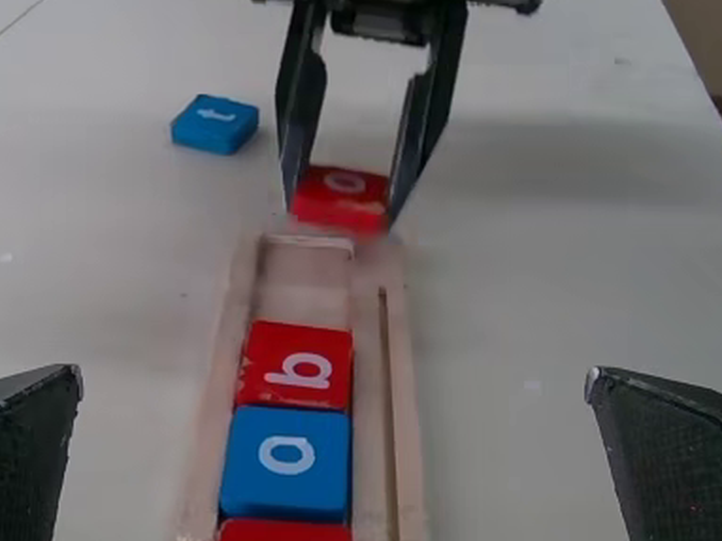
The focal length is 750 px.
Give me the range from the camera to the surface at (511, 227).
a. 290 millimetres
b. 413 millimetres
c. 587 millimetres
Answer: a
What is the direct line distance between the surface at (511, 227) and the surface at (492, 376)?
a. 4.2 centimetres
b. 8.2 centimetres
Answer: b
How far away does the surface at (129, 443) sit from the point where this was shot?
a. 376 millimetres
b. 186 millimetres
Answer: b
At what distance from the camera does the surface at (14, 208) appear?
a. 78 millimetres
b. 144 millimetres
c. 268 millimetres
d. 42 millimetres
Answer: c
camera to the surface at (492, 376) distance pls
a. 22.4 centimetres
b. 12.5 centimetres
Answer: a
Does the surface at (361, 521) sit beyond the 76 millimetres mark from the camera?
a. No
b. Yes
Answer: b
